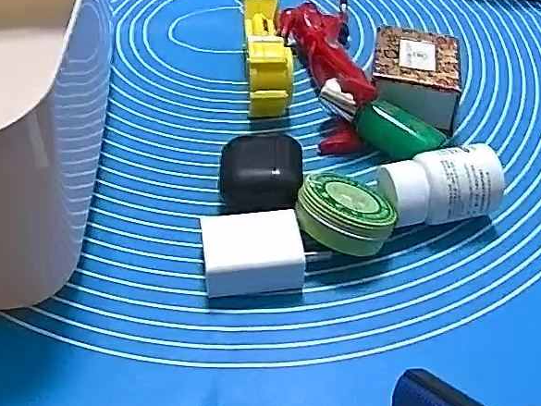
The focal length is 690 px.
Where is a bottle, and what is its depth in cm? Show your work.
Location: (458, 182)
Opposite edges: (435, 151), (449, 221)
Size in the image = √((449 − 435)² + (221 − 151)²) = 71 px
Actual size ≈ 3.5 cm
Distance = focal length × actual size / size in the image = 690 × 3.5 / 71 = 34.0 cm
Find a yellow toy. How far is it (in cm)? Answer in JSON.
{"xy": [267, 56], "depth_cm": 38.2}
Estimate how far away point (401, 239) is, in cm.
33.7
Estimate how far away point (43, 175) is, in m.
0.265
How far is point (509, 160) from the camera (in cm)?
37.1
